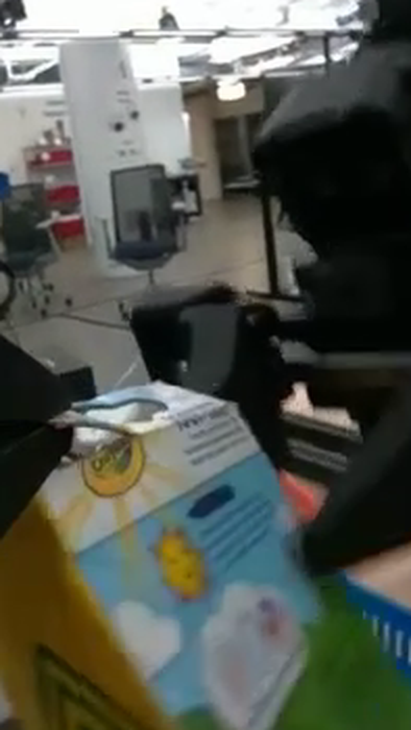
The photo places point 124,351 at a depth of 14 ft.
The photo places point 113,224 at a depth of 17 ft.
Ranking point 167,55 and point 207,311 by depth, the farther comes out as point 167,55.
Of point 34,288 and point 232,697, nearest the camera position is point 232,697.
